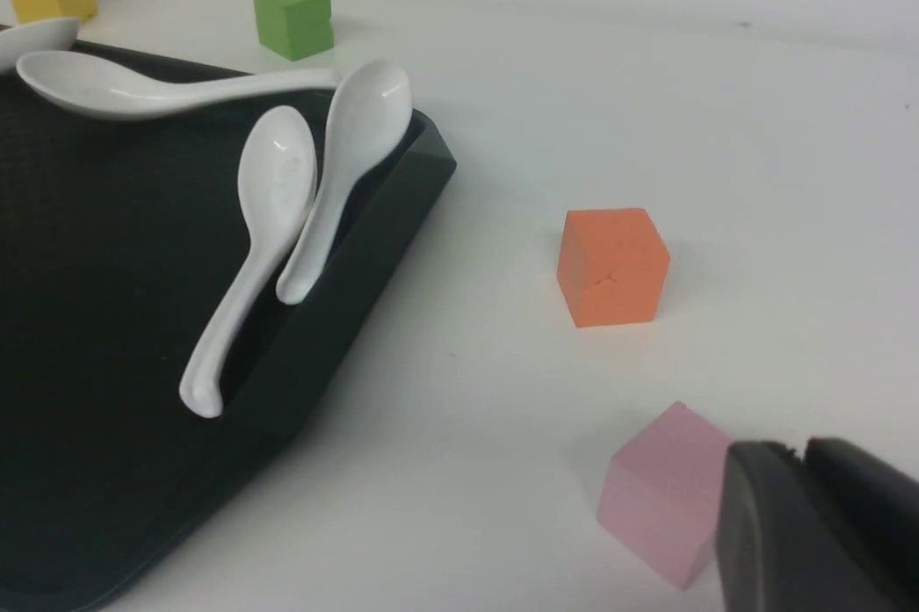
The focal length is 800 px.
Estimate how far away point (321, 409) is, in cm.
28.6
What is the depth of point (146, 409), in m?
0.282
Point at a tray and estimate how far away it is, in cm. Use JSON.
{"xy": [26, 288], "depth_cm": 32.4}
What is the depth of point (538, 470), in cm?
27.0
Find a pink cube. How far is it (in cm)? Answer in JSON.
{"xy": [657, 498], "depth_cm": 22.4}
